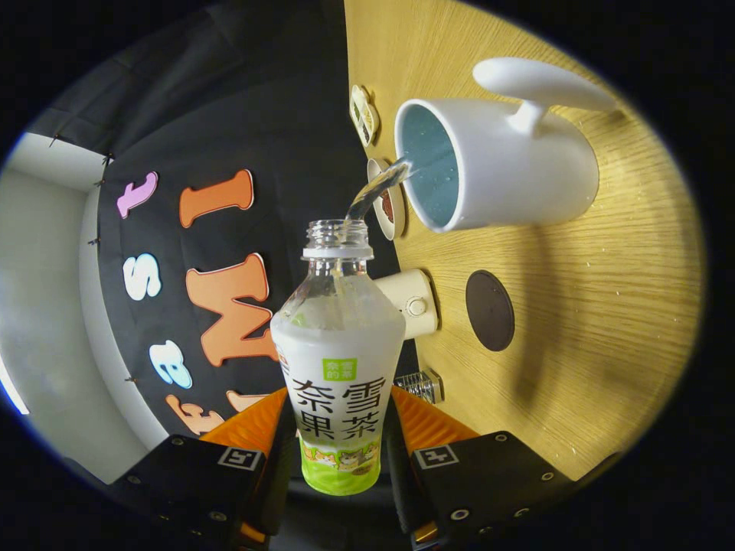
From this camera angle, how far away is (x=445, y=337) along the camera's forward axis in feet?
1.34

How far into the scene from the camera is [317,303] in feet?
0.31

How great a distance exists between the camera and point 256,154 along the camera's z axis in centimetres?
67.3

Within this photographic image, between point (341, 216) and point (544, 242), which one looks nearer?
point (544, 242)

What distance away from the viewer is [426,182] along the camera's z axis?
0.13 metres

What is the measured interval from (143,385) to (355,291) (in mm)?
1300

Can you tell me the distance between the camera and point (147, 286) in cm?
66.6

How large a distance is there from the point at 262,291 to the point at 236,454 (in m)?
0.65

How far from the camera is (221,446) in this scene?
5.9cm

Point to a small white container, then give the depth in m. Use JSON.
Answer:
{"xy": [415, 301], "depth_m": 0.395}

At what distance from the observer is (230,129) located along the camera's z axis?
668mm

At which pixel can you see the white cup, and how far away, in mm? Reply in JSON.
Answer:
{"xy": [509, 173], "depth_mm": 90}

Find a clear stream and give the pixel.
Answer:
(376,190)

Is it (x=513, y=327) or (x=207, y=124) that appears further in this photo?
(x=207, y=124)

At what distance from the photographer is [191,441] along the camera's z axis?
2.21 inches

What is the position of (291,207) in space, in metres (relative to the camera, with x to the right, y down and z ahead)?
(-0.214, -0.226, 0.673)

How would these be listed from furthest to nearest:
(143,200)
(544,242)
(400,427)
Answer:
(143,200) > (544,242) > (400,427)

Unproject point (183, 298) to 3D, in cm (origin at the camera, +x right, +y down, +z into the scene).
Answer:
(-60.5, 8.4, 66.6)

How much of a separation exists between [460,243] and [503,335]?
0.444ft

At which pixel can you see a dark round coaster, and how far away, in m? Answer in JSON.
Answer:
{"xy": [490, 309], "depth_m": 0.255}

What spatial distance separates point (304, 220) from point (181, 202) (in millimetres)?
482

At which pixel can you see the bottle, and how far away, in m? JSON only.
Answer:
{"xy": [339, 360], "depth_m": 0.085}

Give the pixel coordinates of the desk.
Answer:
[579, 321]
